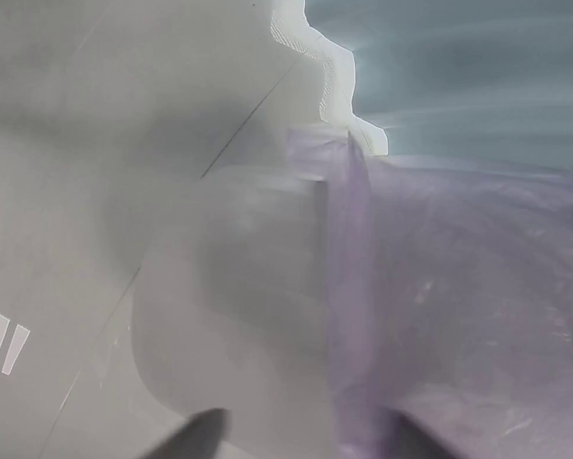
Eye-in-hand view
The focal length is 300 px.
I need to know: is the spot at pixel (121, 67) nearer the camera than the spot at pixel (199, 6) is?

Yep

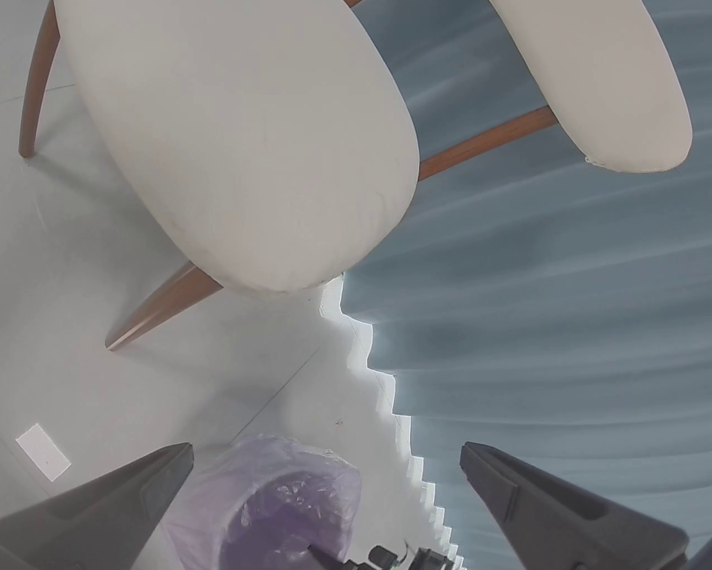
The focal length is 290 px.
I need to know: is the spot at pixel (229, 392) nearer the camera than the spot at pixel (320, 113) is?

Nope

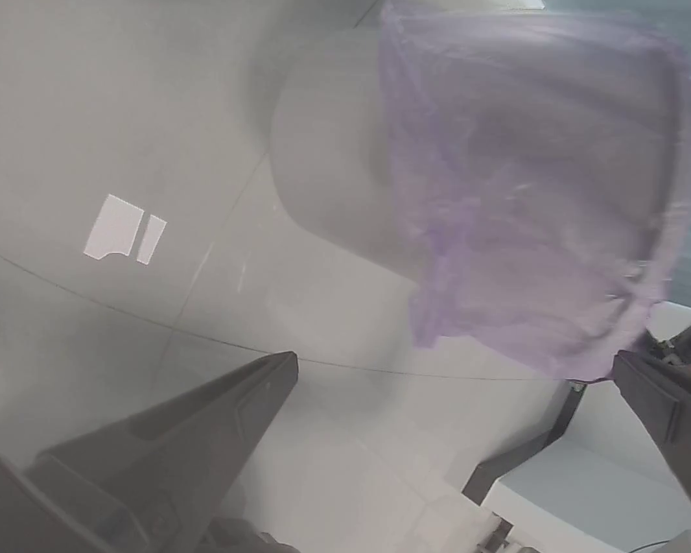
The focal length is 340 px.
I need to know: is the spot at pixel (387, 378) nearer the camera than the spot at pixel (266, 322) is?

Nope

